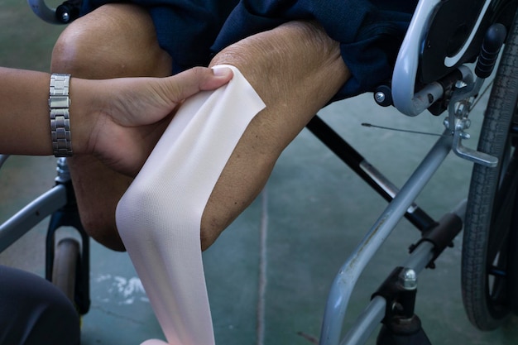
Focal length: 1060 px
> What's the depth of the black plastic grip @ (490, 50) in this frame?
1.357 m
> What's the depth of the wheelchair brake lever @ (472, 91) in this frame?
1.445 m
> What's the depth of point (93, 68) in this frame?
1.464 m
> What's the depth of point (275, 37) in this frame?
1.338 m
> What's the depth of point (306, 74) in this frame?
1.358 m
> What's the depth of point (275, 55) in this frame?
1.318 m
